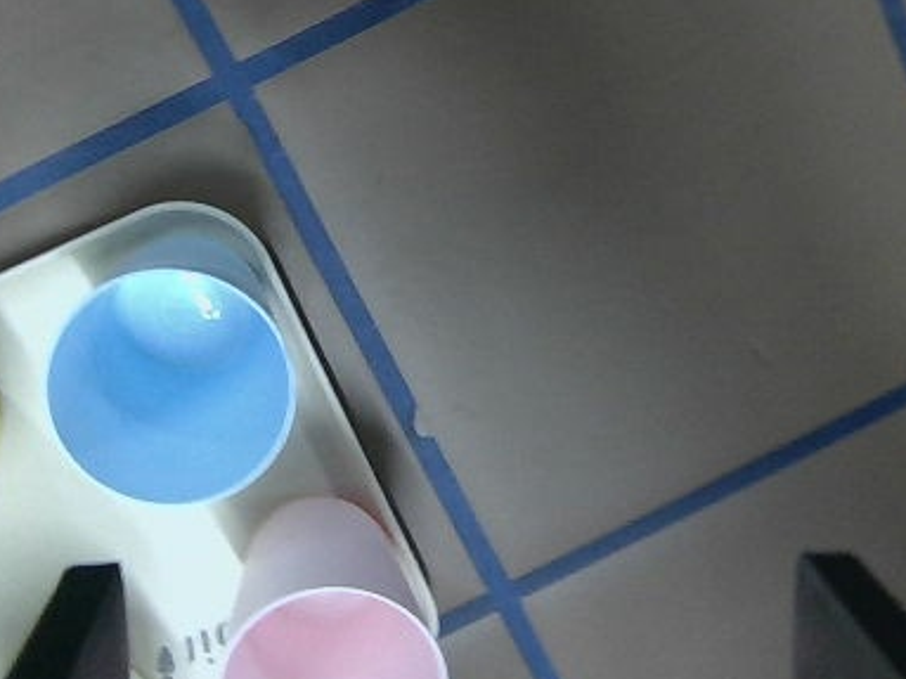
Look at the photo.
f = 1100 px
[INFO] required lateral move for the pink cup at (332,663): Left
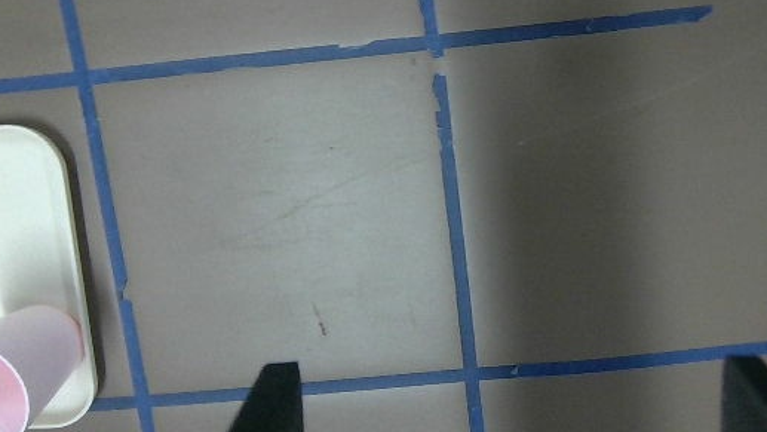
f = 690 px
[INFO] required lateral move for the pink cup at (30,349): Left
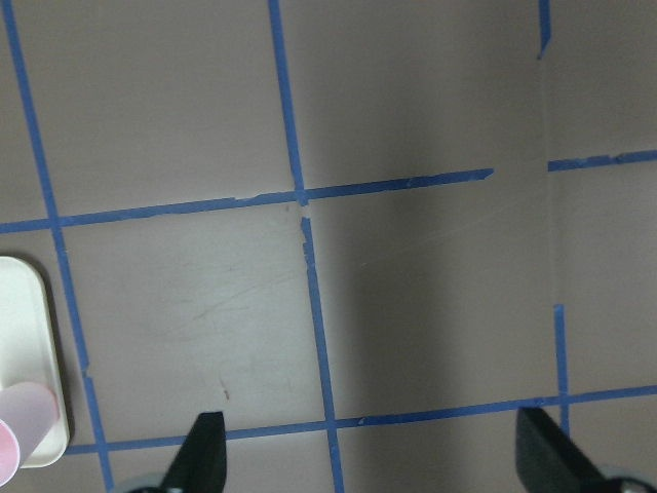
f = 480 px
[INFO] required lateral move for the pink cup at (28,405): Left
